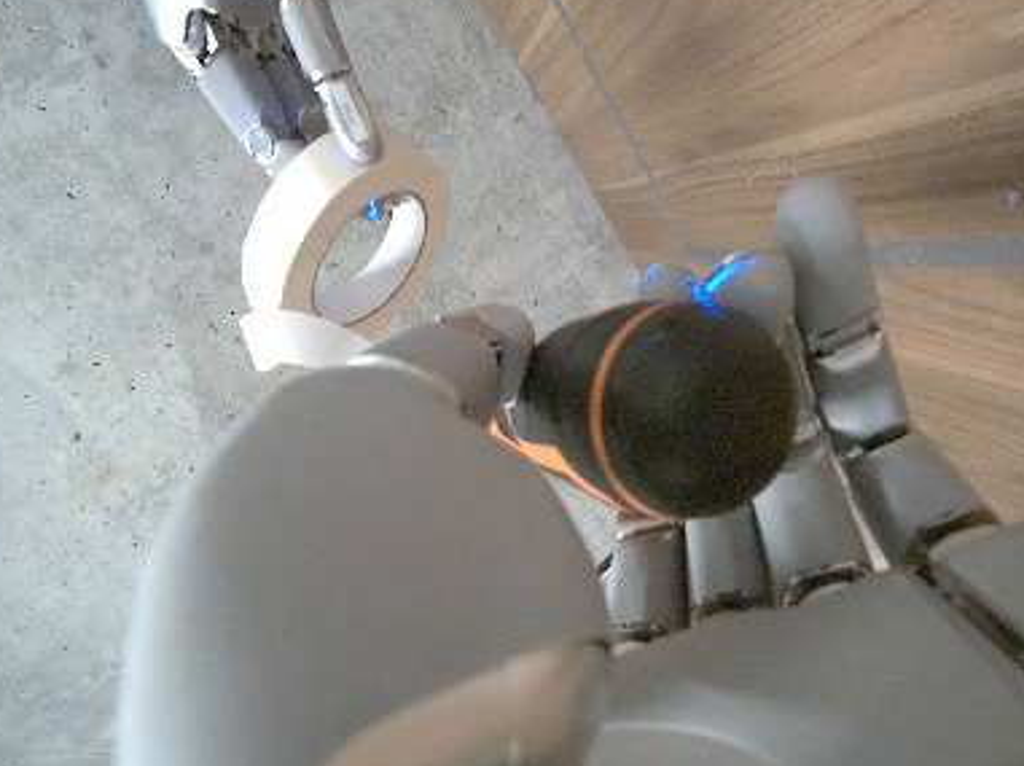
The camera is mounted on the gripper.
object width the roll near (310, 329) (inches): 5.2
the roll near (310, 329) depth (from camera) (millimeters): 311
